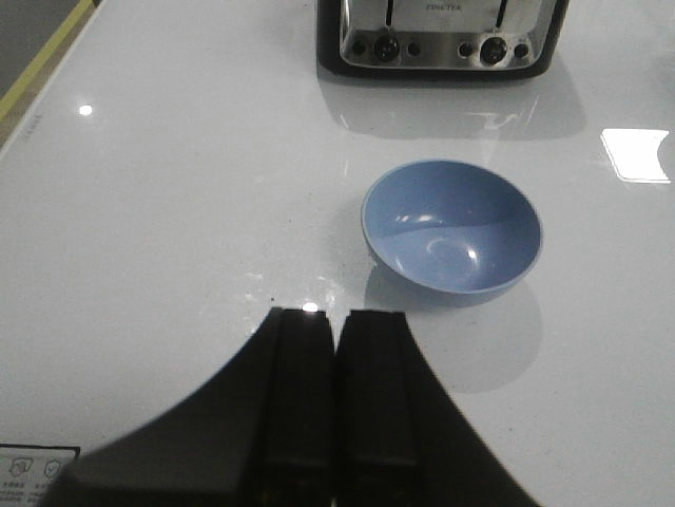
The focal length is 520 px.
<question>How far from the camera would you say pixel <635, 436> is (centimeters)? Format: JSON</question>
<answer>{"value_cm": 34.2}</answer>
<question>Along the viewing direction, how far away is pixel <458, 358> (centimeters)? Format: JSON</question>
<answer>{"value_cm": 38.0}</answer>
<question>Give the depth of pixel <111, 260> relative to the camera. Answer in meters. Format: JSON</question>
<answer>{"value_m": 0.439}</answer>
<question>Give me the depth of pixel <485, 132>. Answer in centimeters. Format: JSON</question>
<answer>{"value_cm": 55.0}</answer>
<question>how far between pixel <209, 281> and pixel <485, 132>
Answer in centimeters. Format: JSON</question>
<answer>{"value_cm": 32.5}</answer>
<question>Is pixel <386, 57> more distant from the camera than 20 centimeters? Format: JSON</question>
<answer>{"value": true}</answer>
